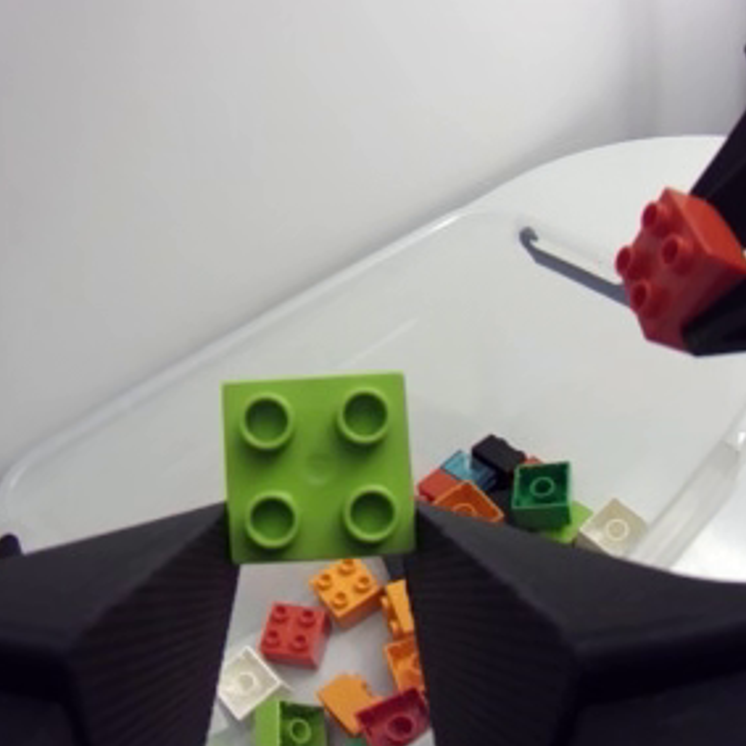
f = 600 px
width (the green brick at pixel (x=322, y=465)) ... 3.0 centimetres
